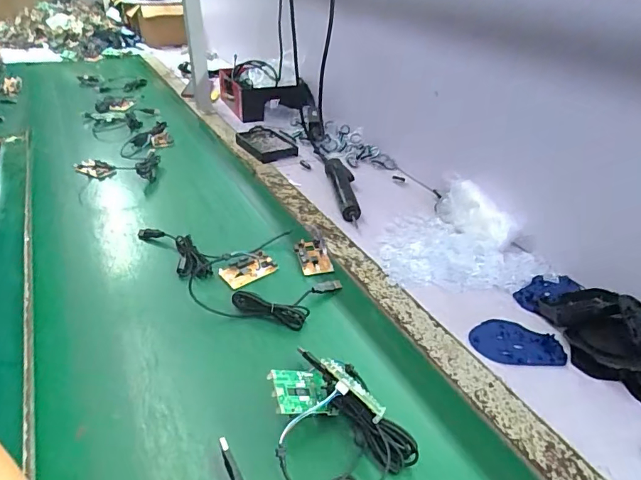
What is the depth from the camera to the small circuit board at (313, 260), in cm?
67.0
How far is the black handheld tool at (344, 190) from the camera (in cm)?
84.6
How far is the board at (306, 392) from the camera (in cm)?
43.7
